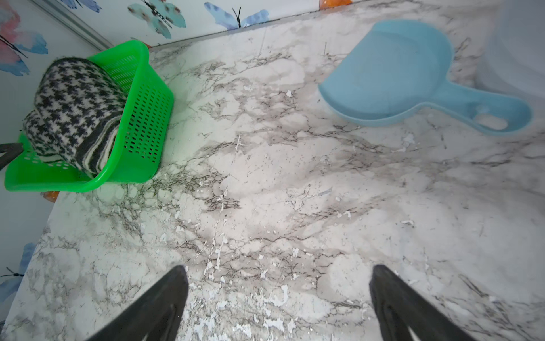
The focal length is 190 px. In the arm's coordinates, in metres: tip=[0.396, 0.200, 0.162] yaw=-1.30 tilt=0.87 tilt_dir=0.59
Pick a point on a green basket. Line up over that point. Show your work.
Green basket: at (135, 157)
Going straight down, the gripper lands at: (317, 258)
Error right in the picture ≈ -0.281 m
Error up in the picture ≈ 0.138 m
Picture right, in the arm's axes = (cos(yaw), sin(yaw)) = (cos(-1.30), sin(-1.30)) = (0.267, -0.964)
Picture up, in the arm's axes = (-sin(yaw), cos(yaw)) = (0.964, 0.267)
Move = error right × picture right + error up × picture up = -0.281 × (0.267, -0.964) + 0.138 × (0.964, 0.267) = (0.058, 0.308) m
Goal = tip + move = (0.396, 0.200) + (0.058, 0.308) = (0.454, 0.508) m
Length of the move = √(0.058² + 0.308²) = 0.313 m
Already lined up (within 0.02 m)? 0.313 ≥ 0.02, so no
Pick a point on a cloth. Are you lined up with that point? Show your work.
Cloth: at (71, 127)
Going straight down, the gripper lands at: (317, 258)
Error right in the picture ≈ -0.383 m
Error up in the picture ≈ 0.183 m
Picture right, in the arm's axes = (cos(yaw), sin(yaw)) = (cos(-1.30), sin(-1.30)) = (0.267, -0.964)
Picture up, in the arm's axes = (-sin(yaw), cos(yaw)) = (0.964, 0.267)
Move = error right × picture right + error up × picture up = -0.383 × (0.267, -0.964) + 0.183 × (0.964, 0.267) = (0.074, 0.418) m
Goal = tip + move = (0.396, 0.200) + (0.074, 0.418) = (0.470, 0.618) m
Length of the move = √(0.074² + 0.418²) = 0.424 m
Lined up (within 0.02 m)? 0.424 ≥ 0.02, so no
